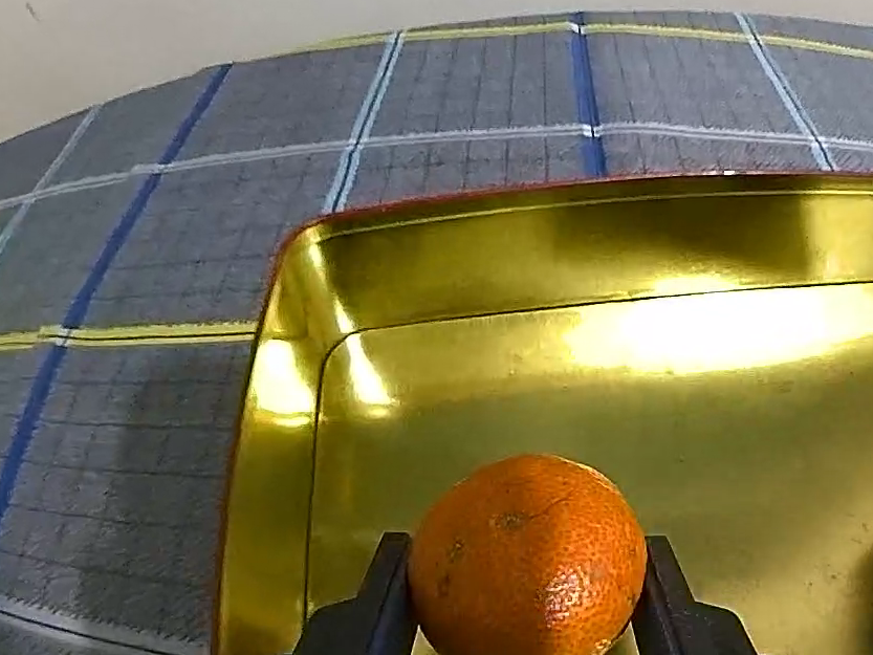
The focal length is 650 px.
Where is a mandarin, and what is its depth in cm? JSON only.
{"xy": [527, 561], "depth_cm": 9.5}
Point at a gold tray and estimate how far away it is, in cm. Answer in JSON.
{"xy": [789, 362], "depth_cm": 18.8}
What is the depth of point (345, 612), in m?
0.09
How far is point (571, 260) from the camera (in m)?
0.18
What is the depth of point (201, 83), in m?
0.33
